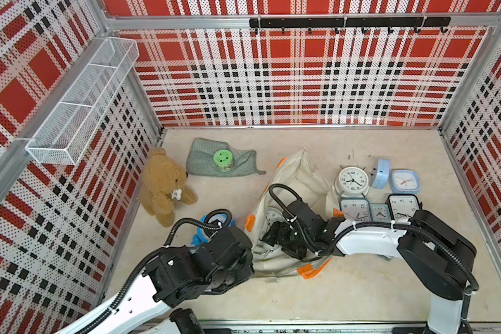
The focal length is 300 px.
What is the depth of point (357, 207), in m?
0.96
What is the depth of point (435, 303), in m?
0.57
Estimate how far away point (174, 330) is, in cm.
63.4
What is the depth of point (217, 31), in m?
0.95
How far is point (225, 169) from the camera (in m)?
1.08
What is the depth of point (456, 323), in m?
0.59
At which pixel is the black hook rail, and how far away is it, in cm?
(418, 22), 90.6 cm
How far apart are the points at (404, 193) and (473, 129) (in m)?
0.37
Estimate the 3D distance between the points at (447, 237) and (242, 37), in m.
0.81
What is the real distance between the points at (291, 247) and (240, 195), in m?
0.34
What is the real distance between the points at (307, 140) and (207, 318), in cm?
71.3
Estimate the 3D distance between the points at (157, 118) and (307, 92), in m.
0.61
